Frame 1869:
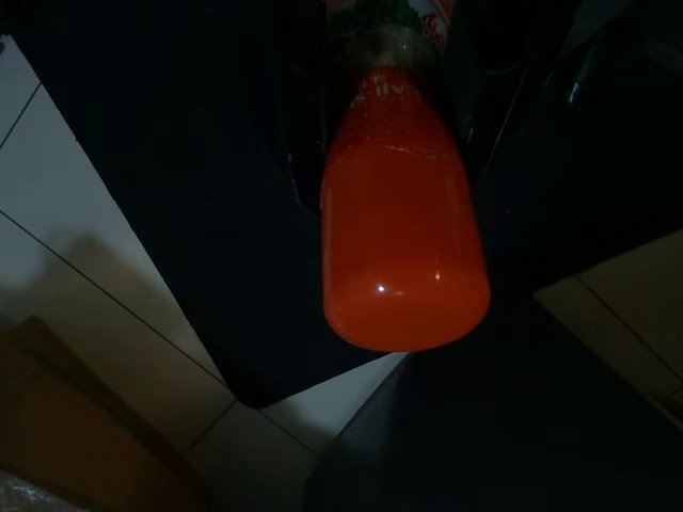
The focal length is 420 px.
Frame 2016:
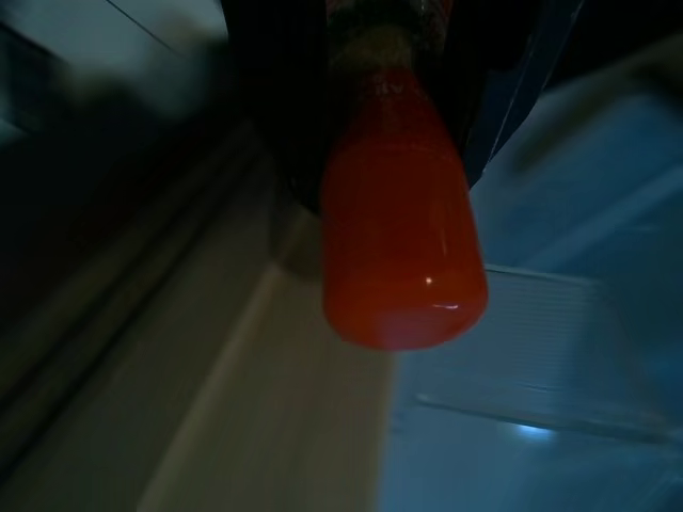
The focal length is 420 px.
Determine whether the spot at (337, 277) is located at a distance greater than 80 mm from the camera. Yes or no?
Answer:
No
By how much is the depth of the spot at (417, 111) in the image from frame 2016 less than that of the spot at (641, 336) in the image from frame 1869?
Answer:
685 mm
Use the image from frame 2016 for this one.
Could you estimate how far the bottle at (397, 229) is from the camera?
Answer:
59 mm
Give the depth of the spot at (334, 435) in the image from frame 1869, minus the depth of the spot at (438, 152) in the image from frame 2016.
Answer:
779 mm
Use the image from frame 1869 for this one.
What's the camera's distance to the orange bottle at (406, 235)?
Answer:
64 mm
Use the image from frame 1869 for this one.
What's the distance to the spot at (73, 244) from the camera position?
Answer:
724 mm
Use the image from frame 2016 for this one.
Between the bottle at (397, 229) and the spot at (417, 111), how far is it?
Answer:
22 mm
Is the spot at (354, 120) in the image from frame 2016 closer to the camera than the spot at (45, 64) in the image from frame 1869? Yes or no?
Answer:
Yes
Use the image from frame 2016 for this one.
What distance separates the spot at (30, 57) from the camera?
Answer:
833 mm
